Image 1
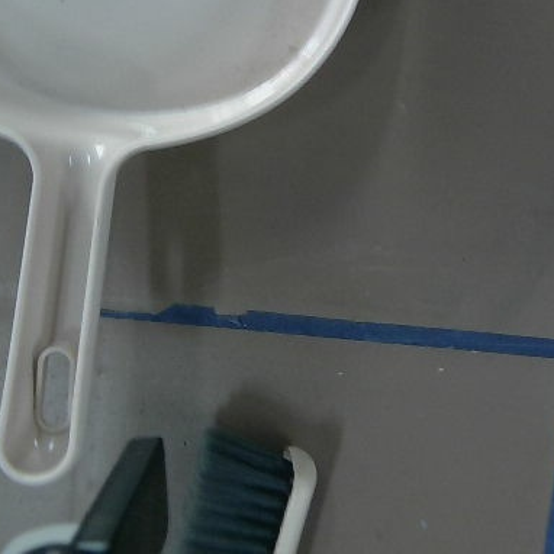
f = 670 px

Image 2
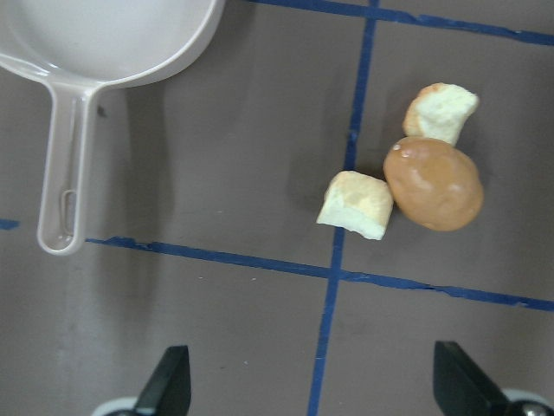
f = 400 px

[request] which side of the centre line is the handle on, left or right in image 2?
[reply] Left
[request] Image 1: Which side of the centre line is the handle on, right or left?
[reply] Left
